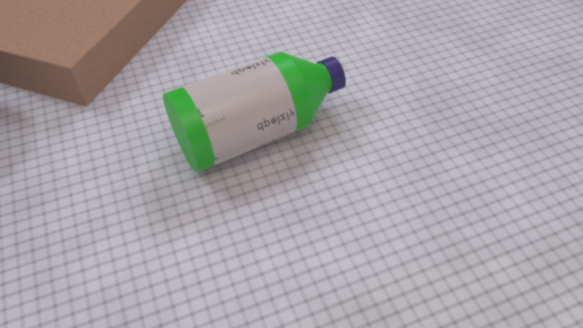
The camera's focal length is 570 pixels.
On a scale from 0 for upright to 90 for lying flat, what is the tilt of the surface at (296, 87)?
Around 44°.
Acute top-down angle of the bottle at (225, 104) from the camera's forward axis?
Around 65°.
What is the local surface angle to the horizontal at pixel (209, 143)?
Around 73°.
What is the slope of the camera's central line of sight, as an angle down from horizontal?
Around 48°.
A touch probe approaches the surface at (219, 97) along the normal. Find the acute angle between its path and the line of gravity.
Around 19°.
